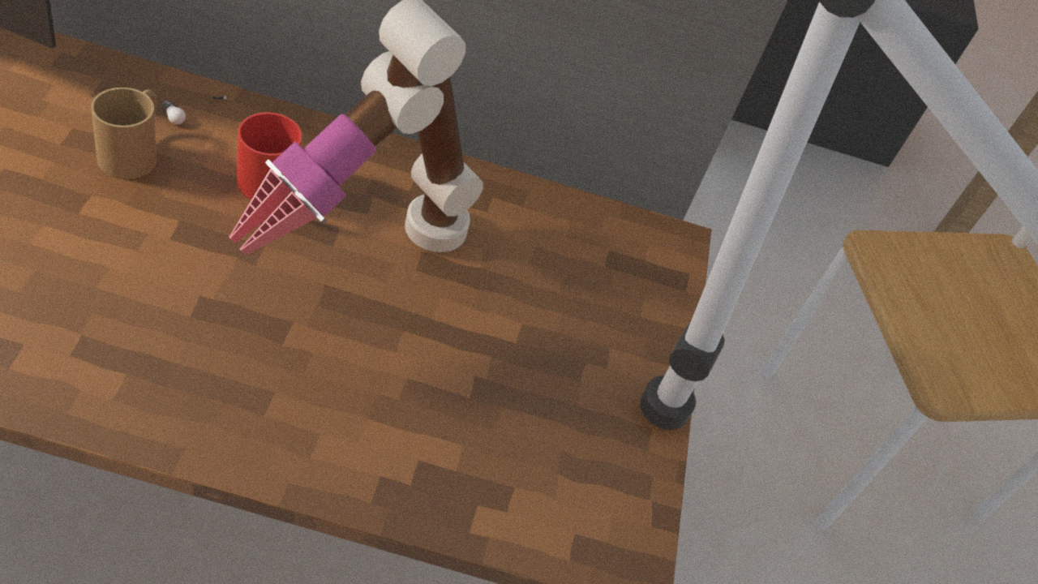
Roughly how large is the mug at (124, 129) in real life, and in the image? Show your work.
Actual size ≈ 12.5 cm
Opposite edges: (124, 88), (124, 178)
Size in pixels = 178 - 88 = 90 px
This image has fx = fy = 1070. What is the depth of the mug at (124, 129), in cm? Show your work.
Distance from the camera = focal length * actual size / size in pixels = 1070 * 12.5 / 90 = 148.6 cm
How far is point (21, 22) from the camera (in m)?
1.46
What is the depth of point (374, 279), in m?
1.47
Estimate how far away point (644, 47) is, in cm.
178.8
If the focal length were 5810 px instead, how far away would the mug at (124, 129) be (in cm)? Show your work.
Distance from the camera = focal length * actual size / size in pixels = 5810 * 12.5 / 90 = 806.9 cm
